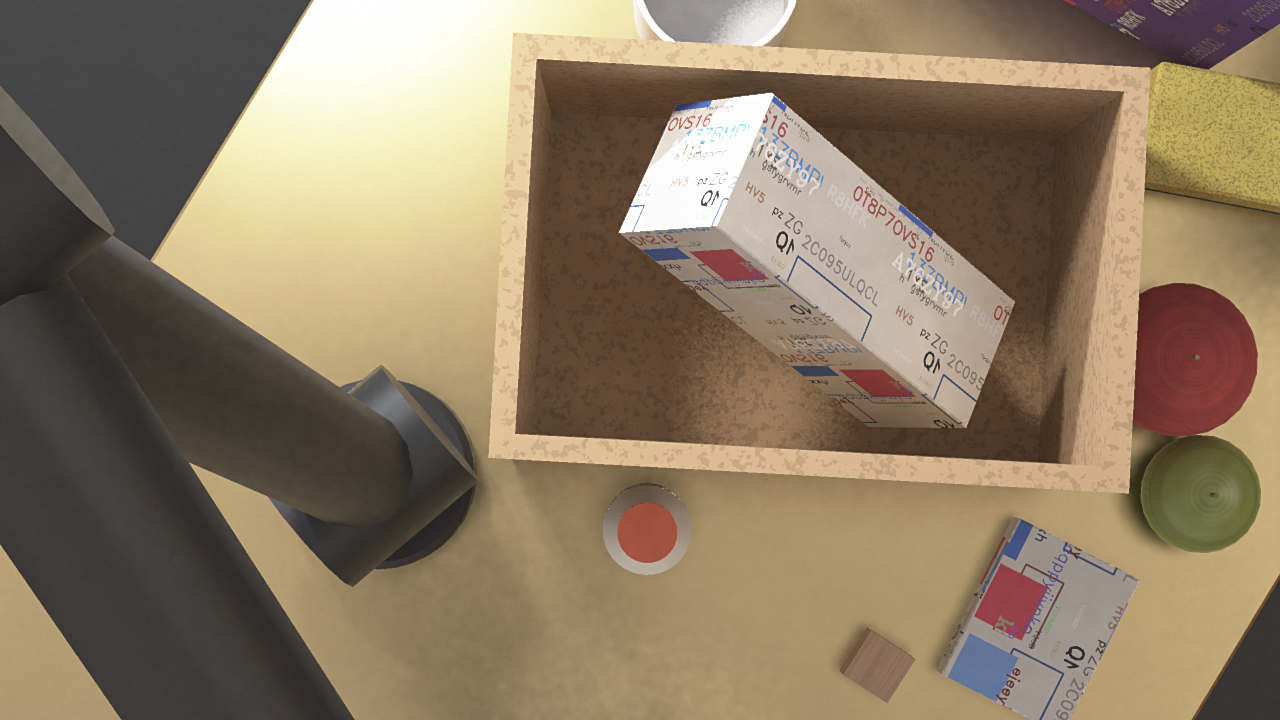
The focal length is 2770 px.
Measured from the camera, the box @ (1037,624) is 5 ft away.
